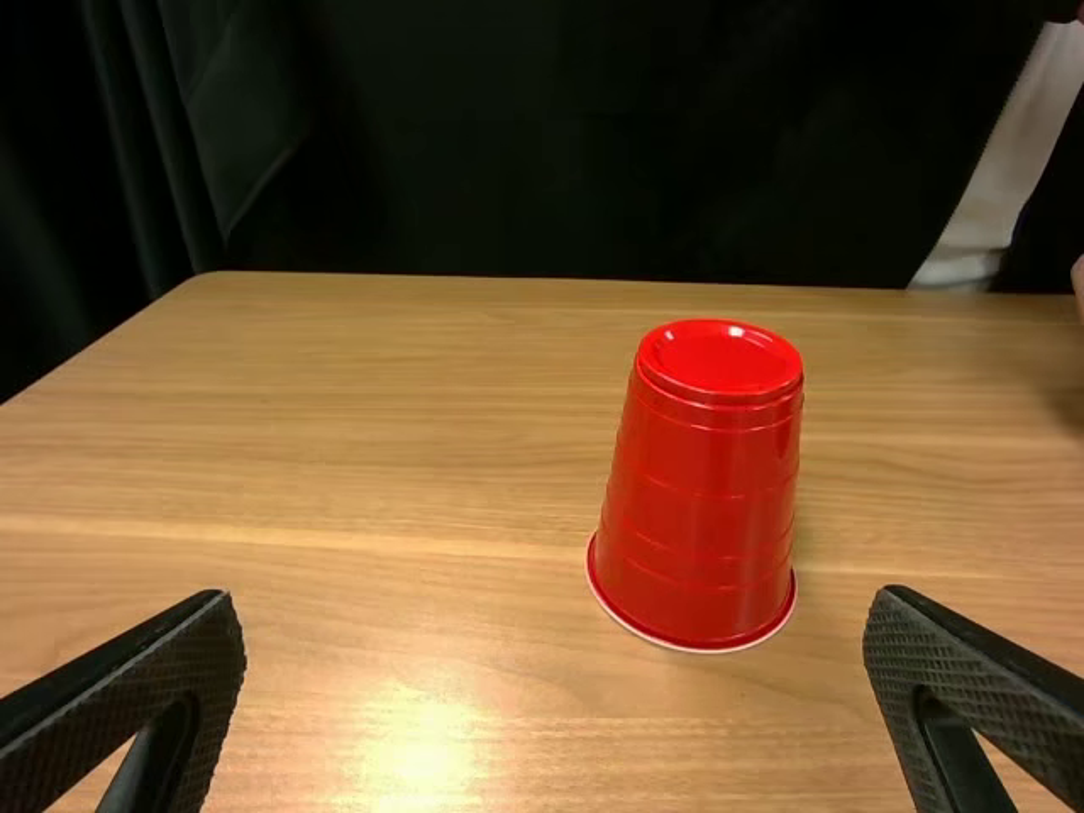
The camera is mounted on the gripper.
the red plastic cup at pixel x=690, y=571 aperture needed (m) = 0.07
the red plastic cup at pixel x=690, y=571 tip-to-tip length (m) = 0.13
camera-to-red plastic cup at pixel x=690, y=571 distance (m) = 0.26
